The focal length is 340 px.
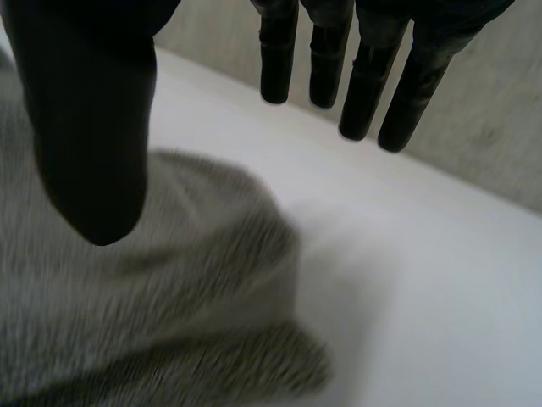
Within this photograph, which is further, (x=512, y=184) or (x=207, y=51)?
(x=207, y=51)

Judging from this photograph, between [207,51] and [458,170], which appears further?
[207,51]

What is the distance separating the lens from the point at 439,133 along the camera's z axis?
511mm

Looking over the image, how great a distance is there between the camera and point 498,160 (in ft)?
1.566

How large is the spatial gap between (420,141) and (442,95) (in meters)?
0.074

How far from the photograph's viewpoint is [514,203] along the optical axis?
1.548 ft

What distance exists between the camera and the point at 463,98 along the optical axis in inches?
18.93

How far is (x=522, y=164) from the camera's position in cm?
46.2

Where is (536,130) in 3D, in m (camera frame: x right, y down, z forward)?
(0.360, -0.095, 0.443)

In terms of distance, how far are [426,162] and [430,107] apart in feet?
0.279

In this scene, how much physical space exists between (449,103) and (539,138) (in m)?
0.124

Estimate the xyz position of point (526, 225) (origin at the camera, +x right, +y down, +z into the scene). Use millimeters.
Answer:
(326, 32, 416)

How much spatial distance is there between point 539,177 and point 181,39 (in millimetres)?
738

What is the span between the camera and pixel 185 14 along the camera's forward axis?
745 mm

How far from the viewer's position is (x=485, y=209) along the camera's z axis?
0.435m

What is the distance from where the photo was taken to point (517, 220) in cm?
42.5

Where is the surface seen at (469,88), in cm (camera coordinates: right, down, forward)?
(28.8, -16.0, 47.3)

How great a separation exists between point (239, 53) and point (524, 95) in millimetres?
501

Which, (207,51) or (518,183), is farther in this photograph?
(207,51)

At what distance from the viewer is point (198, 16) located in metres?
0.724
